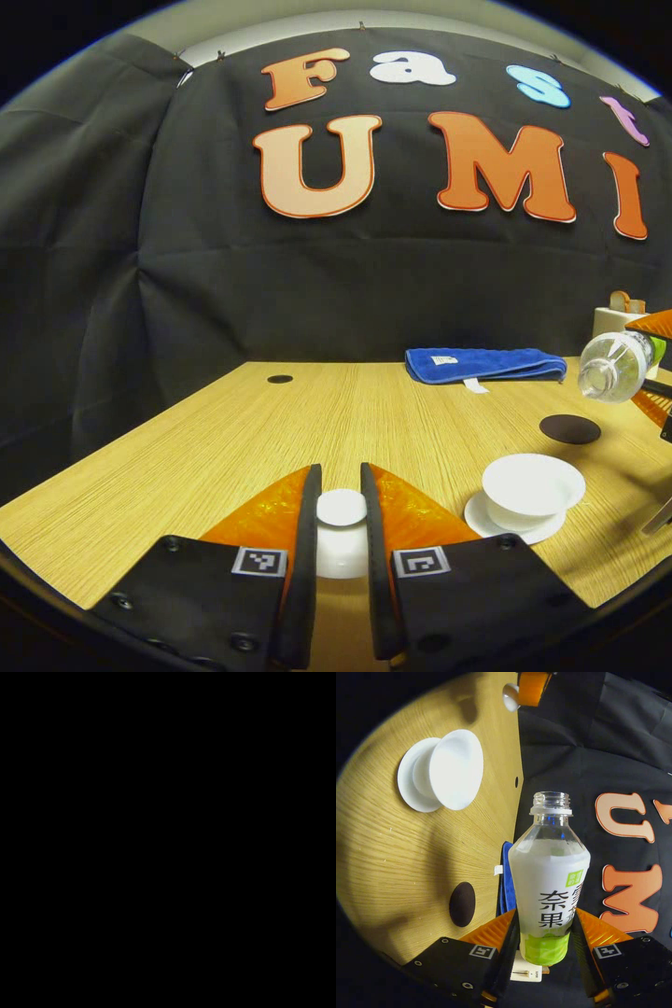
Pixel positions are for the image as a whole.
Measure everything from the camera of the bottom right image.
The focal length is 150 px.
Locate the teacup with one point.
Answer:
(449, 769)

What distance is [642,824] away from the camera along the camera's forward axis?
416 mm

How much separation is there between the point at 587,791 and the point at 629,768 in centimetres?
39.6

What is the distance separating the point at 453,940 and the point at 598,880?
49.1 centimetres

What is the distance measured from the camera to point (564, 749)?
0.60 m

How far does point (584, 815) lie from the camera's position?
0.50 metres

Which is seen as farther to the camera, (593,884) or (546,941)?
(593,884)

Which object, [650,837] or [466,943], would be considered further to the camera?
[650,837]

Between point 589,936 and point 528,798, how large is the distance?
1.935 ft

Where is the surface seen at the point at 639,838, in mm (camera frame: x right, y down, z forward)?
(521, -10, 401)

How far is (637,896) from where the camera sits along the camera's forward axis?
1.083 ft

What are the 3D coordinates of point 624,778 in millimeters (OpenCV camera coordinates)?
(585, -380, 513)

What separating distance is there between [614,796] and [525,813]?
403 millimetres

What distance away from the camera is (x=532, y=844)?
3.63 inches

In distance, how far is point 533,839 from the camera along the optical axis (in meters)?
0.10

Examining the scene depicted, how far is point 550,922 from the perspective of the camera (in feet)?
0.31

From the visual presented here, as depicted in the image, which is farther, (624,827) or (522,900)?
(624,827)

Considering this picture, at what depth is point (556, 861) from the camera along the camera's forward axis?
81mm

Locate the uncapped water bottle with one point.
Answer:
[550, 872]
